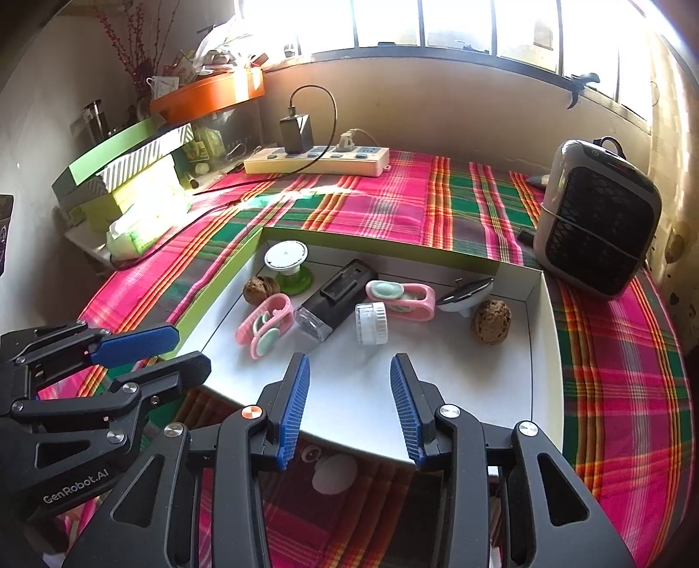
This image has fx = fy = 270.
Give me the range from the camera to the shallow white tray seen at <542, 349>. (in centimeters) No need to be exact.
14 cm

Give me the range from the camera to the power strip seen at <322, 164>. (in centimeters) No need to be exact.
38 cm

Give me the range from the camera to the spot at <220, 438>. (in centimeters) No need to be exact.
6 cm

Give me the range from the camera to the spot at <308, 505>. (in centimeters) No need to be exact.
11 cm

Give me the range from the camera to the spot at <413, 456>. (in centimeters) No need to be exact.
7 cm

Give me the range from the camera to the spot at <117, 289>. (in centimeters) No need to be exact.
26 cm

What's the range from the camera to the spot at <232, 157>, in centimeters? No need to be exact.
52 cm

